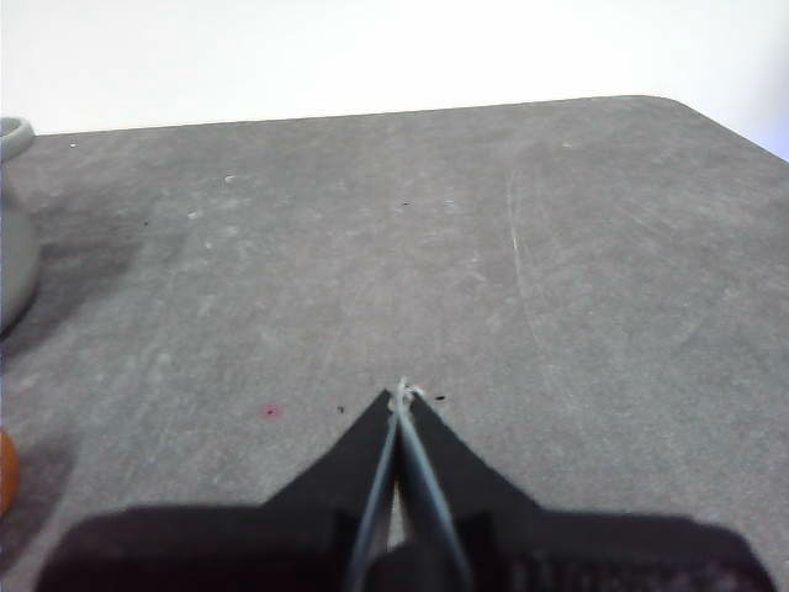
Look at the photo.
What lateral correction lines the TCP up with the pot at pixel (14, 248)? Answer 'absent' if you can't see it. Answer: 24.1 cm to the left
